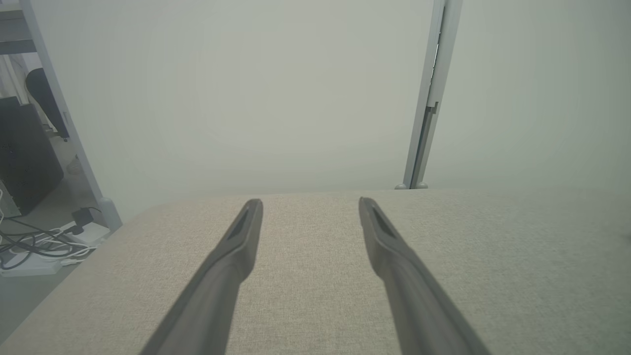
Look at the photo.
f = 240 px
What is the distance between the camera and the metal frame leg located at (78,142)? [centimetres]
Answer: 64cm
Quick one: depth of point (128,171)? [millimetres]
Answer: 691mm
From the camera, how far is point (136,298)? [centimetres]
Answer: 26cm
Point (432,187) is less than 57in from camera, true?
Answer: yes
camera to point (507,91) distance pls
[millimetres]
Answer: 696mm
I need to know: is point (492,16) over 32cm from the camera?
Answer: yes
